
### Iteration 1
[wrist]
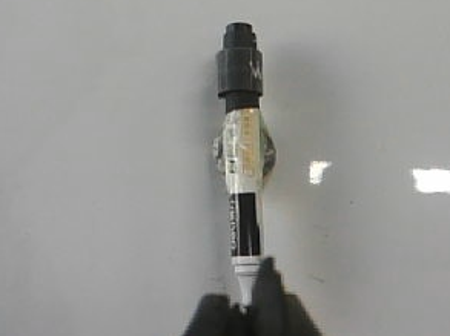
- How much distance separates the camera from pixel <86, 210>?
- 366 millimetres.
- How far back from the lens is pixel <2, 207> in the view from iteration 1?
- 367 millimetres.

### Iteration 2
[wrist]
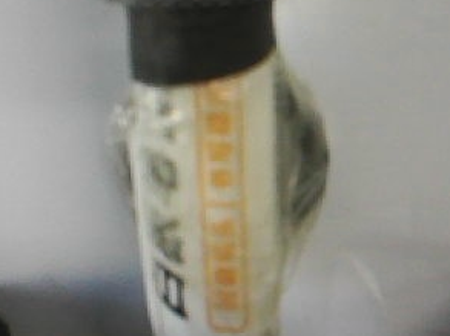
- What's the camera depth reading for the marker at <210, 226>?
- 85 millimetres.
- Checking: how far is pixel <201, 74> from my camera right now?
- 78 millimetres.
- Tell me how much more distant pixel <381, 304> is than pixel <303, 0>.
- 20 millimetres.

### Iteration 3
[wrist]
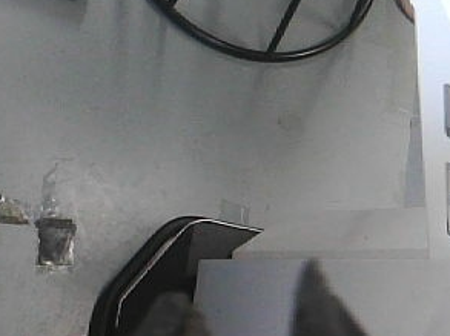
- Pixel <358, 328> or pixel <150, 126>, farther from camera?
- Pixel <150, 126>.
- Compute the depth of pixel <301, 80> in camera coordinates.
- 1263 millimetres.

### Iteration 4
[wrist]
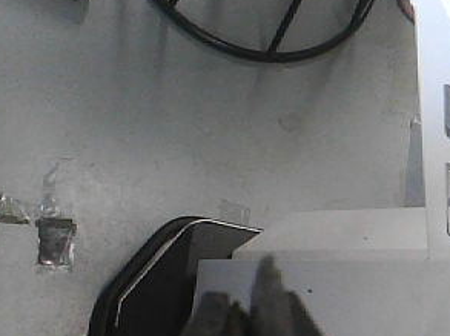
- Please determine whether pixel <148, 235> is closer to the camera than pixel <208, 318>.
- No.
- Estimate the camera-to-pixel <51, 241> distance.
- 1035 millimetres.

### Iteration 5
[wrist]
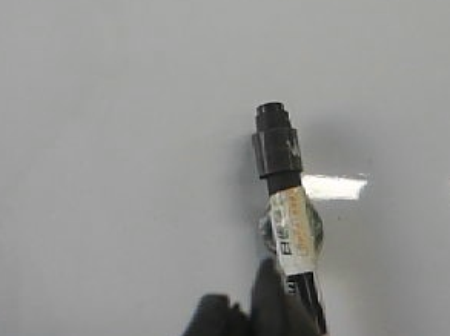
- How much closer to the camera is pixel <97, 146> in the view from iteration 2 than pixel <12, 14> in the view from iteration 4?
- 987 millimetres.
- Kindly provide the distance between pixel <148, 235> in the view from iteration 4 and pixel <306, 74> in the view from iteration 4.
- 400 millimetres.
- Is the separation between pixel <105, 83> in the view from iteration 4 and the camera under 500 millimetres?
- No.
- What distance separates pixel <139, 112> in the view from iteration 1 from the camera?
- 371 millimetres.
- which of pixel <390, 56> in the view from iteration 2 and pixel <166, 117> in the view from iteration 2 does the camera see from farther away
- Pixel <390, 56> in the view from iteration 2.
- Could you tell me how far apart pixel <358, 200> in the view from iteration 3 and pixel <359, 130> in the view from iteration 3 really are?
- 123 millimetres.
